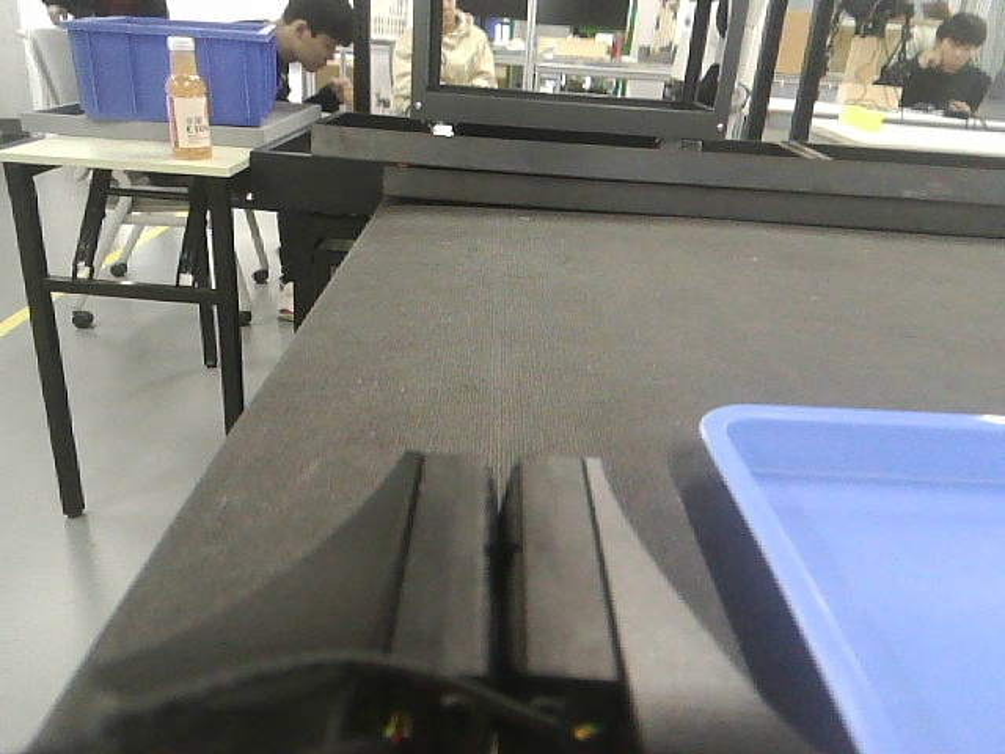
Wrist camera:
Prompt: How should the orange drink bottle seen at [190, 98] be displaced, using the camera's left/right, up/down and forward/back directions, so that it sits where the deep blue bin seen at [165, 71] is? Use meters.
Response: 0.066 meters to the left, 0.065 meters up, 0.065 meters forward

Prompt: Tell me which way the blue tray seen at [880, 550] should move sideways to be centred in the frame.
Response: left

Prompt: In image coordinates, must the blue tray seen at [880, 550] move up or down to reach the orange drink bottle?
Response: up

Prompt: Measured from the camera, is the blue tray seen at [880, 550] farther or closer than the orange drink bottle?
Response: closer

